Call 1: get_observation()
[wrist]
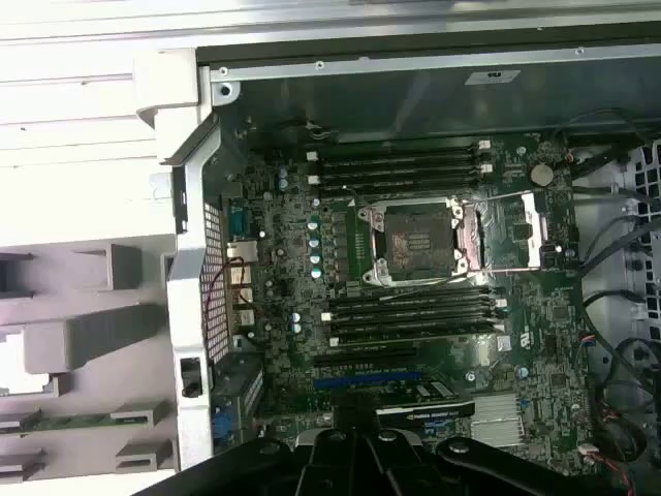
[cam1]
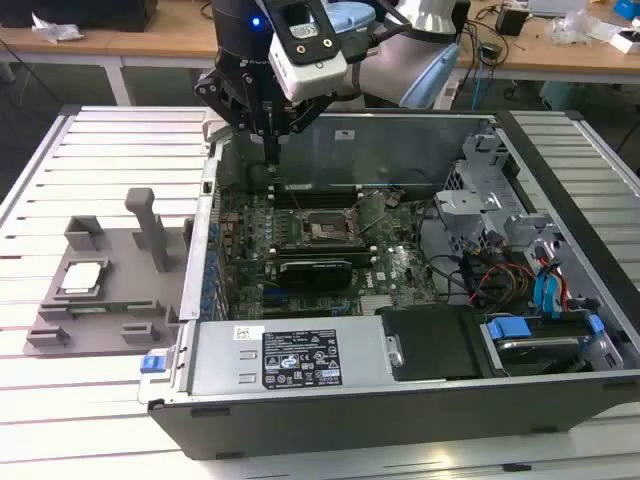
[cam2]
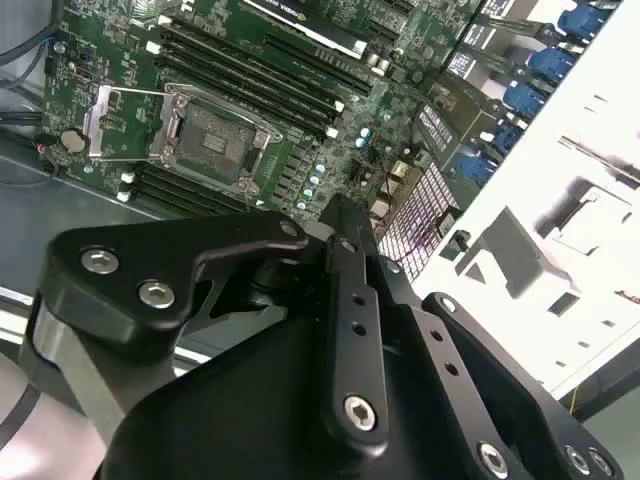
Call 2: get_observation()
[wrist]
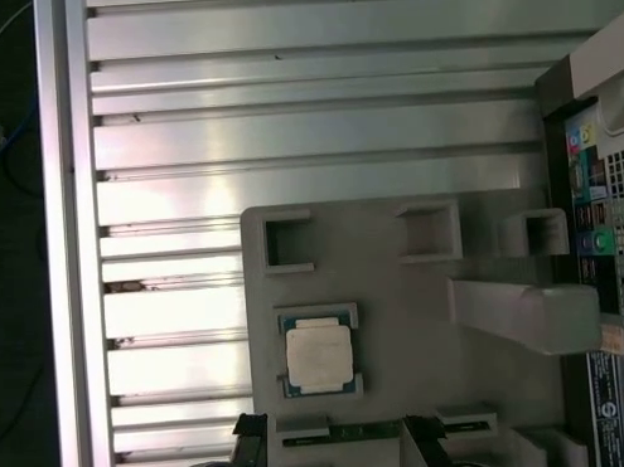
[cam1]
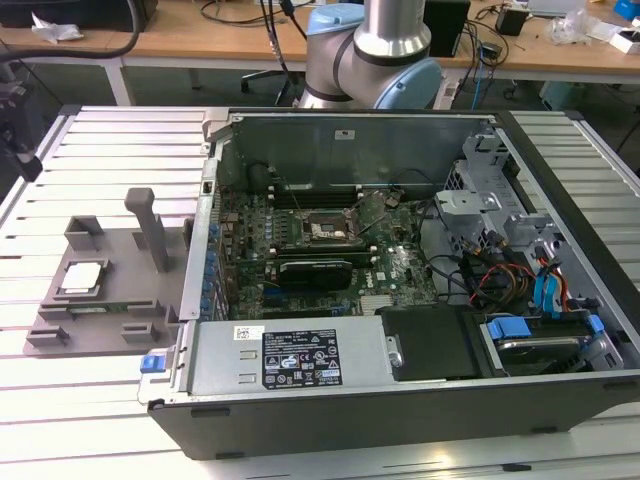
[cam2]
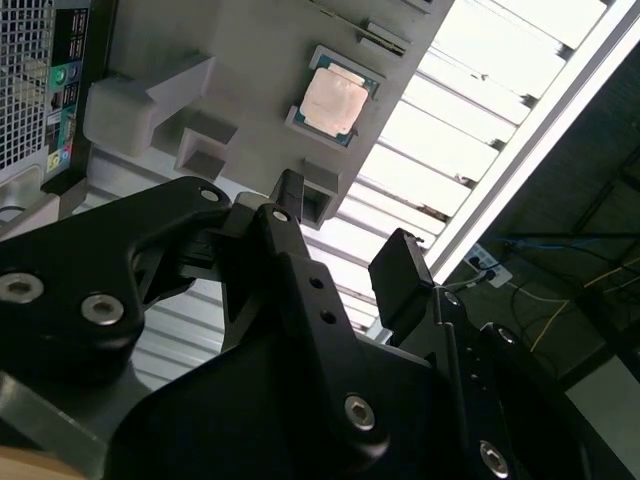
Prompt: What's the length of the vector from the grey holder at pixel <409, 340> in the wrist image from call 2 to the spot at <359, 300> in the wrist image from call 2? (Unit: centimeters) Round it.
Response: 4

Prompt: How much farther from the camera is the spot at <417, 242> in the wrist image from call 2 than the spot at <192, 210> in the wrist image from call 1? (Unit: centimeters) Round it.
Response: 13

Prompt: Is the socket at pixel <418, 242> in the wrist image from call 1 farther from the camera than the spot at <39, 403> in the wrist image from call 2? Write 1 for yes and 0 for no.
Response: 0

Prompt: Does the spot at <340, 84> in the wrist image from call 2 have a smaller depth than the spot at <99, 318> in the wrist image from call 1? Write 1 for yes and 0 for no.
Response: 0

